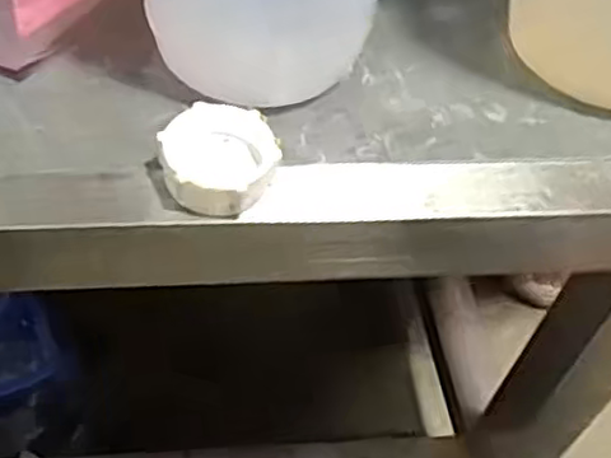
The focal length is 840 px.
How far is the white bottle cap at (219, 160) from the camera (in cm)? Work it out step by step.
Edge pixels: (158, 158), (282, 158)
Real span ≈ 4.2 cm
Span in the image = 282 - 158 = 124 px
Distance = focal length · real span / span in the image = 840 · 4.2 / 124 = 28.5 cm
